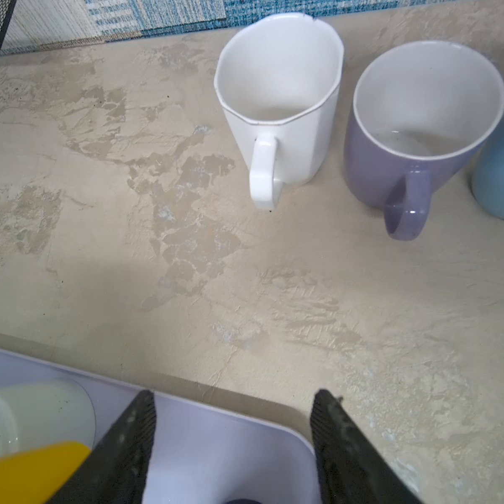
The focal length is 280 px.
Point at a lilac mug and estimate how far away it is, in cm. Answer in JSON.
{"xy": [429, 97], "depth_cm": 22.3}
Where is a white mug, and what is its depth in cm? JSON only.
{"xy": [278, 70], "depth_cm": 22.5}
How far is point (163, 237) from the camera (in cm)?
29.8
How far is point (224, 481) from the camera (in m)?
0.221
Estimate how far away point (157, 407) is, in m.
0.248
